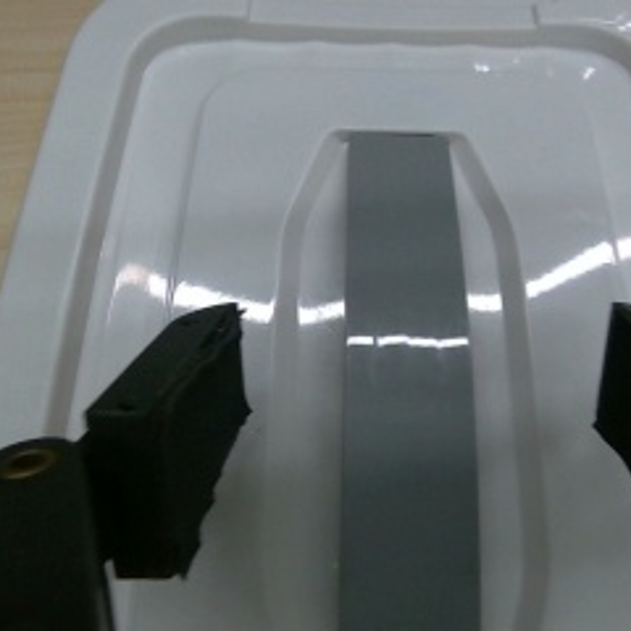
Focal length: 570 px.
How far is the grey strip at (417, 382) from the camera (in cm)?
11.8
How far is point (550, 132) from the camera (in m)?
0.153
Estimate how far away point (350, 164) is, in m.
0.138
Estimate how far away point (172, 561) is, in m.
0.068
